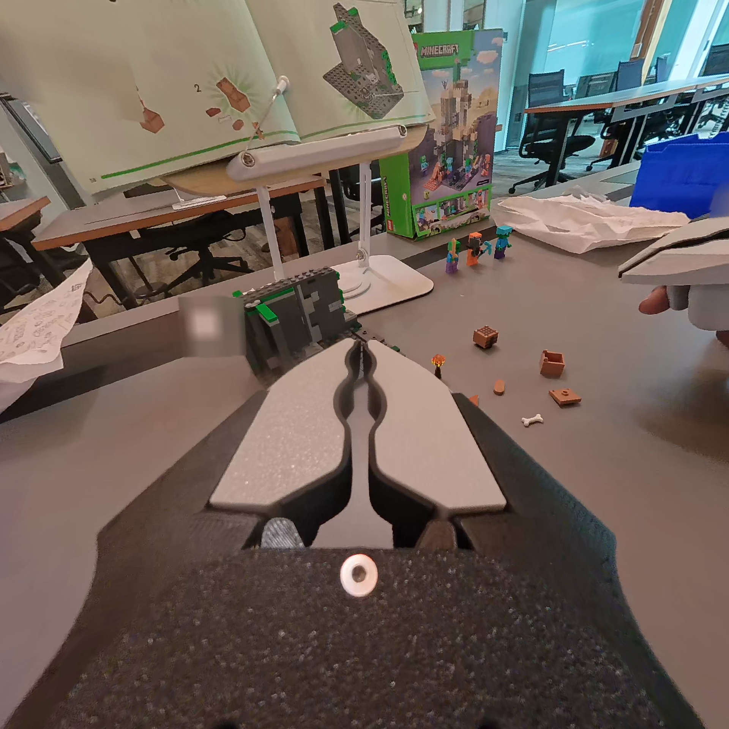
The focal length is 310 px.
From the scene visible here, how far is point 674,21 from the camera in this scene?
3.903 meters

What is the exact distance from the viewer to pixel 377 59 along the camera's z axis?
0.338 metres

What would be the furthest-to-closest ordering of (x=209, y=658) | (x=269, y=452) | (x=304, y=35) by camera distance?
(x=304, y=35)
(x=269, y=452)
(x=209, y=658)

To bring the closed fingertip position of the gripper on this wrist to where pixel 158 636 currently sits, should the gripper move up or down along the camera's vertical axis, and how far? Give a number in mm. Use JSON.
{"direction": "down", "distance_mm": 46}

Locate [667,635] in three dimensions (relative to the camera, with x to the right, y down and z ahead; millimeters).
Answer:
(133, 119, 134)

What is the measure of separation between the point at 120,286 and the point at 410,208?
5.567 ft

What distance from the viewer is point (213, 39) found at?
9.81 inches

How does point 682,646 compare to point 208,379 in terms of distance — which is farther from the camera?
point 208,379

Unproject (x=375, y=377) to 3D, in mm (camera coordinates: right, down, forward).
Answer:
(4, 4, 101)

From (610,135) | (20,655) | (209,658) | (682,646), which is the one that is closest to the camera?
(209,658)

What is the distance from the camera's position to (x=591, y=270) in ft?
1.313

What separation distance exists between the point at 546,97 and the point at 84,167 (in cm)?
425.8

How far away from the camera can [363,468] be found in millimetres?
216

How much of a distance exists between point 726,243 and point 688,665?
0.209m

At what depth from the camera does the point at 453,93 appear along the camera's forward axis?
0.474 metres

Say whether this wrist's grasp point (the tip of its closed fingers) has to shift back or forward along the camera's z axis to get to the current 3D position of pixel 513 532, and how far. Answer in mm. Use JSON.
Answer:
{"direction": "back", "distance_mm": 85}

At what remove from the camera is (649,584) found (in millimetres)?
148

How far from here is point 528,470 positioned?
72mm

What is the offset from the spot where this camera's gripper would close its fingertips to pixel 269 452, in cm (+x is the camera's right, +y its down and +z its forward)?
(-2.2, 3.1, -6.9)

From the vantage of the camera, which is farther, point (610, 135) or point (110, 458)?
point (610, 135)

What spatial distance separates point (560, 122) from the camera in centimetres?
265.4

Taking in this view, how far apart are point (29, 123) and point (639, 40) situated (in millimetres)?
5970

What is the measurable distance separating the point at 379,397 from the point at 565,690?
67mm

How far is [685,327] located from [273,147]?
1.383ft

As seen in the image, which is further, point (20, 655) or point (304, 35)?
point (304, 35)

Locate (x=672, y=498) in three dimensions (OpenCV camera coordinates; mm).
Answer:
(179, 77, 177)

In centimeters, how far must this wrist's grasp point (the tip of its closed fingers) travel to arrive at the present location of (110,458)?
24.5
